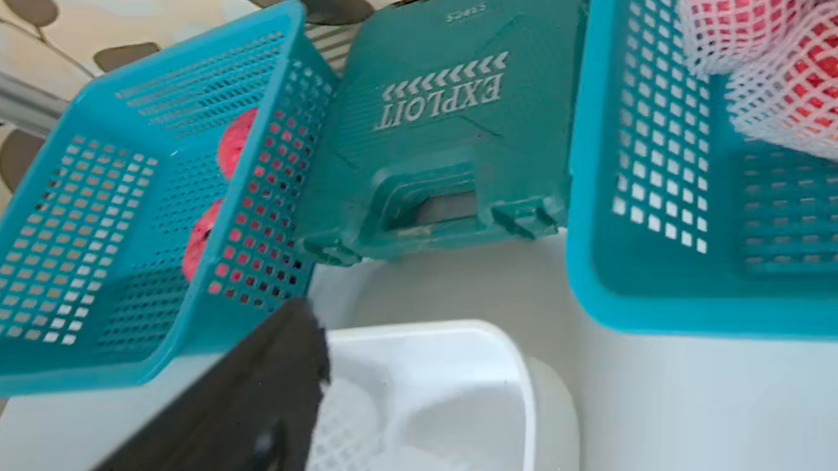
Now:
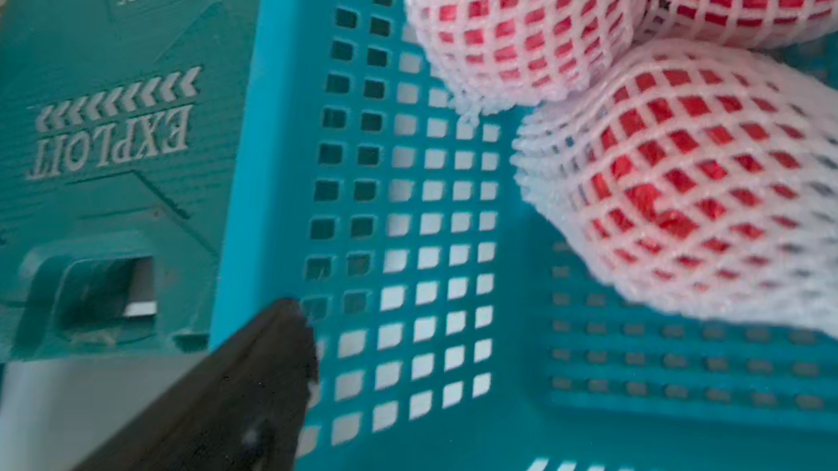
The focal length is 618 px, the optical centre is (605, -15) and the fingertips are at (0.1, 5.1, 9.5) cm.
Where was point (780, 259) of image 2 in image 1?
out of view
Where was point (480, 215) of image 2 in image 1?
[699, 140]
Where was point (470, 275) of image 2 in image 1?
[695, 176]
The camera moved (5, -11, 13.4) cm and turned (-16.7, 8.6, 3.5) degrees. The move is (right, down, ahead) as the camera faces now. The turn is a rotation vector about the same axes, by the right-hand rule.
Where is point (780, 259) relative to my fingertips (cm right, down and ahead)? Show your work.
Match in image 1: out of view, so can't triangulate
Depth by eye ≈ 15.0 cm
Right of the camera ≈ 4.2 cm
Down from the camera ≈ 6.2 cm
Offset = (right, down, depth) − fingertips = (4.2, 6.2, 15.0) − (0.1, 5.1, 9.5) = (4.1, 1.1, 5.5) cm
If I closed now, would that point be between the fingertips? no
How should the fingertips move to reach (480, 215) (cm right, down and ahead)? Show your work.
Match in image 1: (699, 140)
Lens distortion: small
Corrected for the turn = (699, 140) rotated by (16.7, -8.6, -3.5) degrees = (607, -47)
Disparity in y = -47 − 215 = -262 px
Pixels from centre = -47 − (-15) = -32 px
Depth = (focal length × move down − pixels from centre × move ahead) / disparity = (618 × (-11) − (-32) × 13.4) / (-262) = (-6798 − (-428.8)) / (-262) = -6369.2 / (-262) = 24.3 cm
Right of the camera ≈ -5.0 cm
Down from the camera ≈ 8.4 cm
Offset = (right, down, depth) − fingertips = (-5.0, 8.4, 24.3) − (0.1, 5.1, 9.5) = (-5.1, 3.3, 14.8) cm
If I closed now, would that point be between the fingertips? no
